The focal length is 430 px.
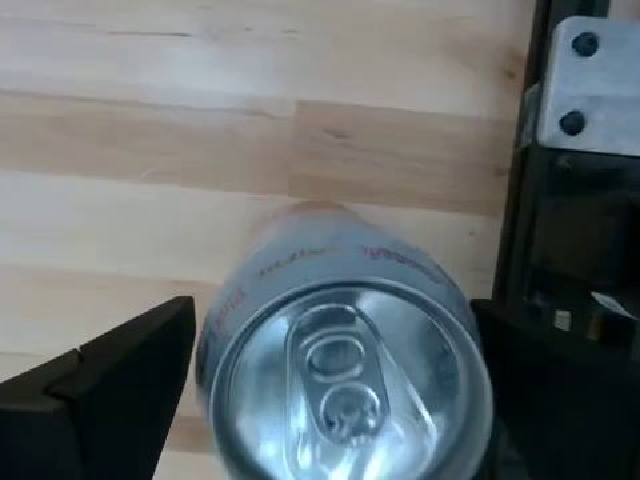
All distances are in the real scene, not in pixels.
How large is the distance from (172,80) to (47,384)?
0.18 metres

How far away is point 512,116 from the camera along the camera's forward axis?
212 millimetres

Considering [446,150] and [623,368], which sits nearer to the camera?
[623,368]

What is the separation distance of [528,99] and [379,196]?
8.4 cm

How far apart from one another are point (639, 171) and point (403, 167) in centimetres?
9.4

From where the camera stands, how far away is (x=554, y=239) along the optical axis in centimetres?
16.6

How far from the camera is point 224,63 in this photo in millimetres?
203

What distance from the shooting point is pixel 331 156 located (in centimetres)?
21.2

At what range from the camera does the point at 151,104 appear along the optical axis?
0.670 ft

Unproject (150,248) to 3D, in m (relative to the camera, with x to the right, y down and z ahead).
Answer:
(-0.086, 0.004, 0.214)

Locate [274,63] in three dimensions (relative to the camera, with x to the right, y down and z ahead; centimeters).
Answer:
(-2.2, -8.4, 20.4)

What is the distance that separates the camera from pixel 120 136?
20.5 centimetres

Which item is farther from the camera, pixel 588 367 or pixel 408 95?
pixel 408 95

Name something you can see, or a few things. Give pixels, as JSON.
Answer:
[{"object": "pale pink can", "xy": [348, 367]}]

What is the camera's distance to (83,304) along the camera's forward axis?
0.708 ft

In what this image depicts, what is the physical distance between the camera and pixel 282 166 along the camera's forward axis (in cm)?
21.1

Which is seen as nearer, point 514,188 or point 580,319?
point 580,319

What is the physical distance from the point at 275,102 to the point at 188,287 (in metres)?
0.10
